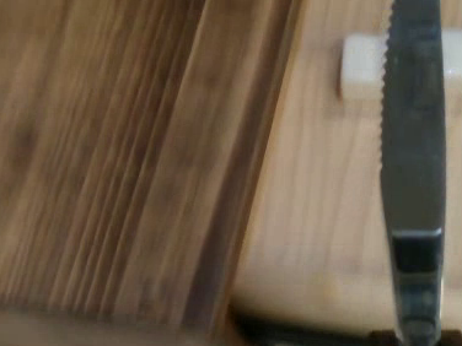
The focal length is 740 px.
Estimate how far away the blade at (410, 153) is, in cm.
14.1
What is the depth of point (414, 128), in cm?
14.7
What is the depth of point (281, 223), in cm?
47.6
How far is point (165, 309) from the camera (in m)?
0.344
